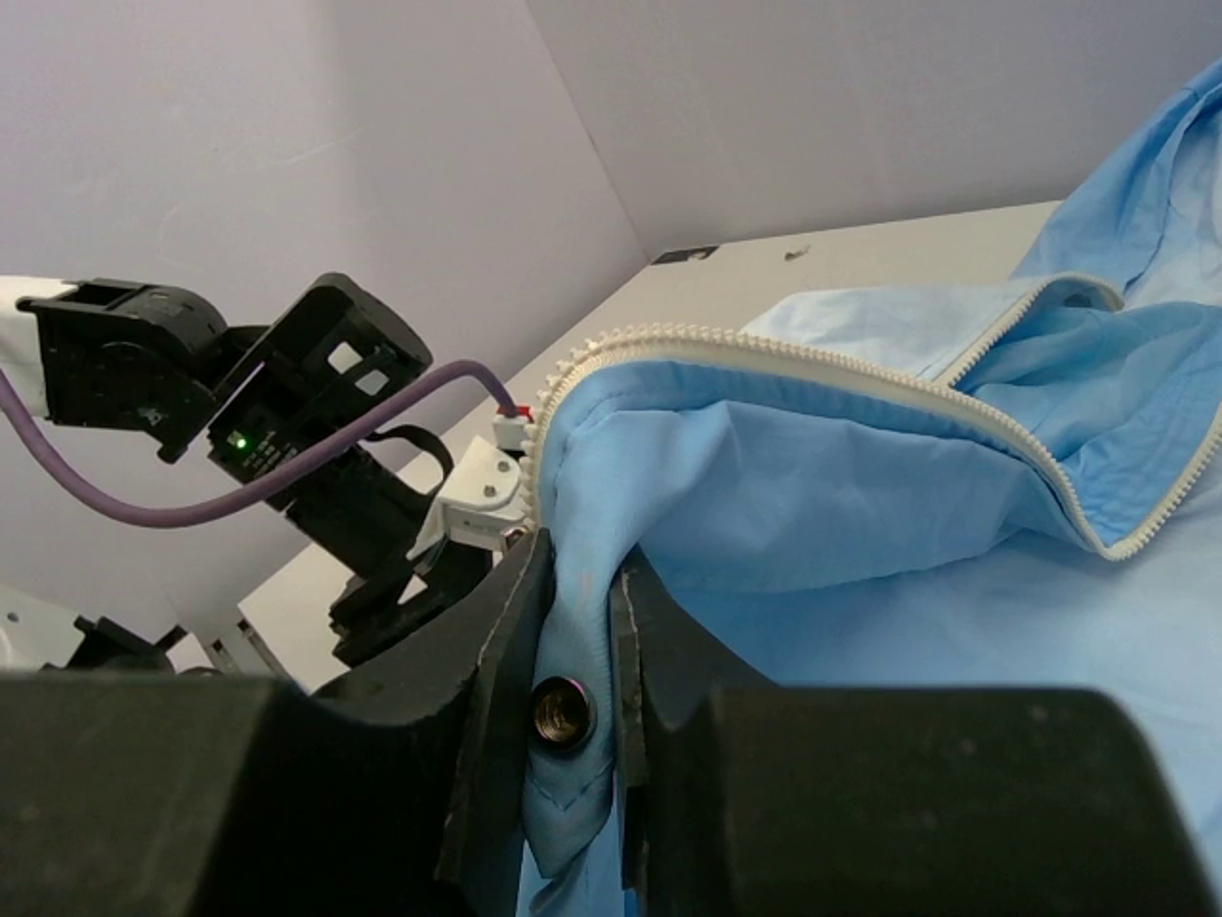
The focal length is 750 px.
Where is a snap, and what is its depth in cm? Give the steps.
Pixel: (560, 711)
Edge pixels: (563, 677), (563, 753)
Span in pixels = 753 - 677 = 76 px
Real span ≈ 1.0 cm
Depth = focal length × real span / span in pixels = 750 × 1.0 / 76 = 9.9 cm
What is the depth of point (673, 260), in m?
1.003
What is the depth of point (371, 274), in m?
0.838
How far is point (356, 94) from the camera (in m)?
0.803
